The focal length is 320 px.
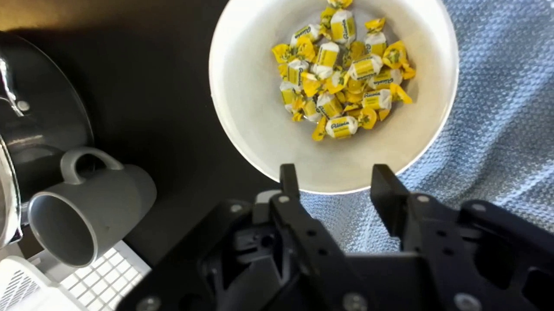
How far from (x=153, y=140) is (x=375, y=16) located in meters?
0.271

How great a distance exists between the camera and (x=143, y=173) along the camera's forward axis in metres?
0.387

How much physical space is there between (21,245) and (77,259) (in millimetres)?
253

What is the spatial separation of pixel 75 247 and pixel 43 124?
136 mm

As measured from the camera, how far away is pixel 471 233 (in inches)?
4.54

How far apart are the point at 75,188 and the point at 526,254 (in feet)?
1.140

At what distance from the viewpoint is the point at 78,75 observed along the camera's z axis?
1.228 ft

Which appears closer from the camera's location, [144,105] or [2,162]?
[2,162]

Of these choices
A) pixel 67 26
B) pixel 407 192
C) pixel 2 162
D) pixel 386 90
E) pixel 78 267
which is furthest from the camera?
pixel 67 26

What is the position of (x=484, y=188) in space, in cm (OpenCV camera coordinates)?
(16.8, 2.6, 26.1)

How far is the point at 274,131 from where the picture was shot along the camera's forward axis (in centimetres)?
26.8

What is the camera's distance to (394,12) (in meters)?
0.217

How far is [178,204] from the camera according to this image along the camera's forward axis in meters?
0.393

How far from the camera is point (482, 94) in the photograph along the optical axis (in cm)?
24.2

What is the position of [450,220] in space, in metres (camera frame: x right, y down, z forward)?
(0.060, 0.023, 0.111)

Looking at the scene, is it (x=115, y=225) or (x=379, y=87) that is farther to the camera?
(x=115, y=225)

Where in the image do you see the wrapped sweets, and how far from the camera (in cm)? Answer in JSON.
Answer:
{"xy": [342, 77], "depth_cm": 24.6}

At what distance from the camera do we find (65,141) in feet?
1.189
